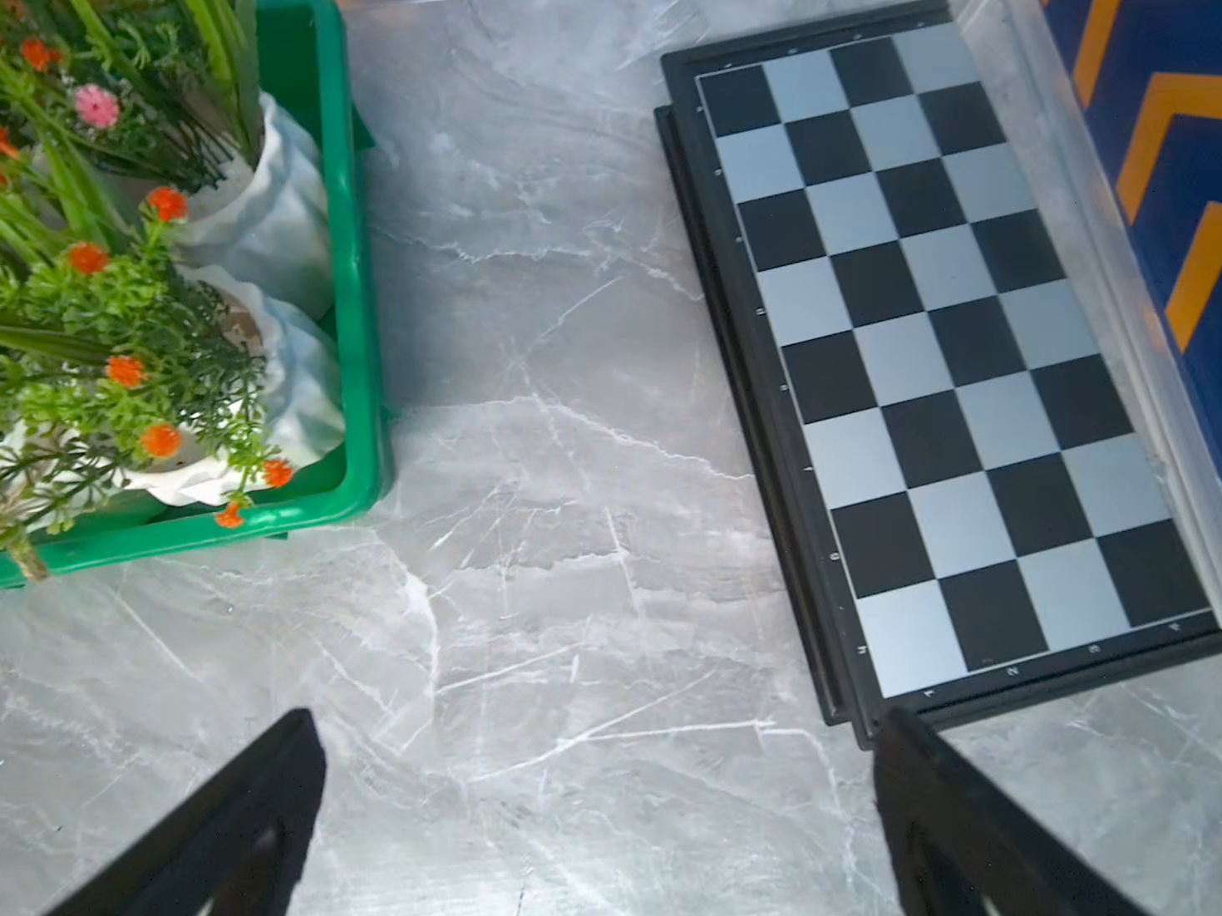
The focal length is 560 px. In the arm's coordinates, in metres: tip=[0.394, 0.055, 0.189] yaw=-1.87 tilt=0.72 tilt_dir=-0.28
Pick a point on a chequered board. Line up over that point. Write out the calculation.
Chequered board: at (992, 503)
Spot straight below the gripper: (605, 638)
Error right in the image ≈ 0.167 m
Error up in the image ≈ 0.057 m
Image right, in the arm's axes = (cos(yaw), sin(yaw)) = (cos(-1.87), sin(-1.87)) = (-0.295, -0.956)
Image up, in the arm's axes = (-sin(yaw), cos(yaw)) = (0.956, -0.295)
Move = error right × image right + error up × image up = 0.167 × (-0.295, -0.956) + 0.057 × (0.956, -0.295) = (0.005, -0.176) m
Goal = tip + move = (0.394, 0.055) + (0.005, -0.176) = (0.399, -0.121) m
Distance to move = √(0.005² + (-0.176)²) = 0.176 m
Lined up to begin with (within 0.02 m)? 0.176 ≥ 0.02, so no
